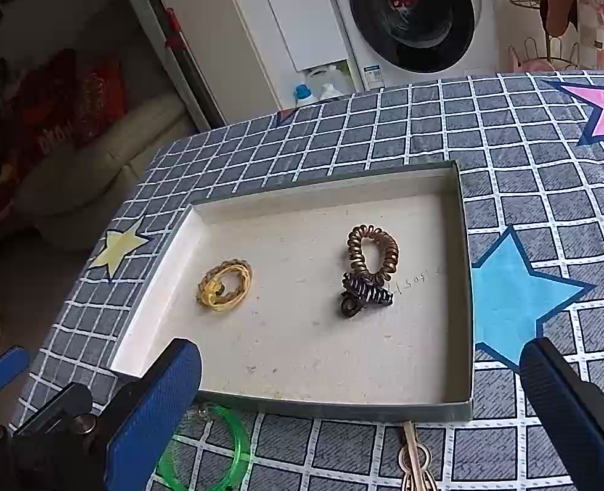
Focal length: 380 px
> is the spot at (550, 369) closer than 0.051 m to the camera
no
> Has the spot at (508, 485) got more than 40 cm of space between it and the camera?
no
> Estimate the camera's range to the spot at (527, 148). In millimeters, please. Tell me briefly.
The depth of the spot at (527, 148) is 323 mm.
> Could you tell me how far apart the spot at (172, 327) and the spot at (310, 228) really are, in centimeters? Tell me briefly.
Straight-line distance, the spot at (172, 327) to the spot at (310, 228): 16.4 cm.
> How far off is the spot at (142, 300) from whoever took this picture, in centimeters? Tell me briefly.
The spot at (142, 300) lies at roughly 34.4 cm from the camera.
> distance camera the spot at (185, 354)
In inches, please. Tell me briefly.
The distance between the lens and the spot at (185, 354) is 4.2 in.
